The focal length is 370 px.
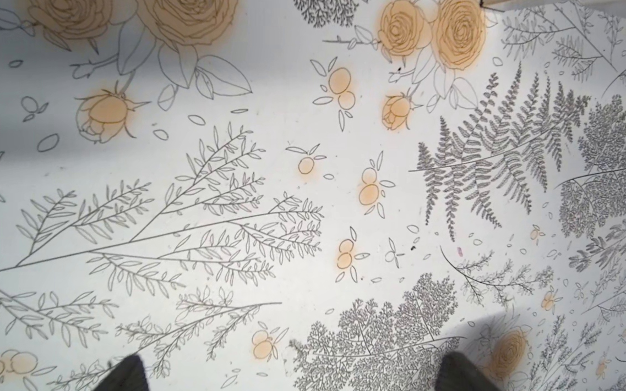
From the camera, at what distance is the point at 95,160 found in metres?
0.139

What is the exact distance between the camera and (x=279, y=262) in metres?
0.192

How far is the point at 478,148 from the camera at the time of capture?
0.237 meters

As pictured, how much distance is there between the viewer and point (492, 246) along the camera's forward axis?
270 millimetres

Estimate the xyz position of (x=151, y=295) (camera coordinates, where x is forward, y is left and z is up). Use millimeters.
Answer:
(166, 72, -41)

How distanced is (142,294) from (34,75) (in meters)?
0.094

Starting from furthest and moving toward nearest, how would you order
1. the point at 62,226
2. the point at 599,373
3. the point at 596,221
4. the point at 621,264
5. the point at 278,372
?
1. the point at 599,373
2. the point at 621,264
3. the point at 596,221
4. the point at 278,372
5. the point at 62,226

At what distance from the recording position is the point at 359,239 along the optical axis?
0.212 m

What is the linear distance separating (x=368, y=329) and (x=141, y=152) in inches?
6.41

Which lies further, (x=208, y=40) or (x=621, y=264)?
(x=621, y=264)

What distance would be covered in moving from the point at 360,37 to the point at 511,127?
0.128 m

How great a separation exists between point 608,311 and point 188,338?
1.272ft

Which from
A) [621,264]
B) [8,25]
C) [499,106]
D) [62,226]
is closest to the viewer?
[8,25]

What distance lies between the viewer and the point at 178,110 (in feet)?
0.487

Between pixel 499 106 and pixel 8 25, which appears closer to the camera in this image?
pixel 8 25

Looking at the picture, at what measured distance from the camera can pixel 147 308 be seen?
0.167 m

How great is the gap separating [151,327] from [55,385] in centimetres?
4.2

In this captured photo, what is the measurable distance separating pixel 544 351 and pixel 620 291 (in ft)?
0.347

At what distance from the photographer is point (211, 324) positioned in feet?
0.603

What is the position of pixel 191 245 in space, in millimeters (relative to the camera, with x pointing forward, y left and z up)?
(168, 55, -21)

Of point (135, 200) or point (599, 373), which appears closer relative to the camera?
point (135, 200)

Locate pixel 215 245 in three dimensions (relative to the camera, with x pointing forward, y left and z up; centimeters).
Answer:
(17.3, 4.6, -2.1)

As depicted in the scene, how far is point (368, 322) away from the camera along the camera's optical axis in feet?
0.763
